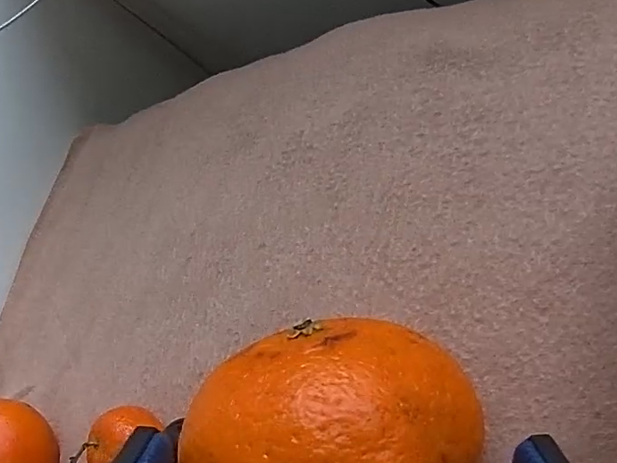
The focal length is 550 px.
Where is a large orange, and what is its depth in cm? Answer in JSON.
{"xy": [334, 426], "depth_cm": 10.2}
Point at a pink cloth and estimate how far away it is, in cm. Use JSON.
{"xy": [429, 172], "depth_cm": 18.3}
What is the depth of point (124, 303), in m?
0.268
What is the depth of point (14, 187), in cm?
37.9
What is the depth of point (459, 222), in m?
0.168
